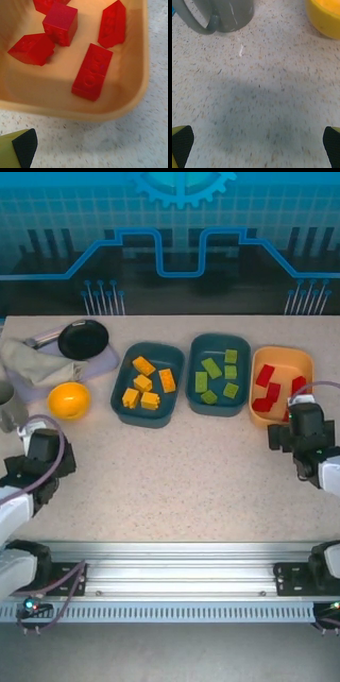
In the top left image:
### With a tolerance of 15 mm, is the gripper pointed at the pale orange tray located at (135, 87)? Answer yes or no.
No.

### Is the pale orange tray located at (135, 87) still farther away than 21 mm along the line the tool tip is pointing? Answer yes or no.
Yes.

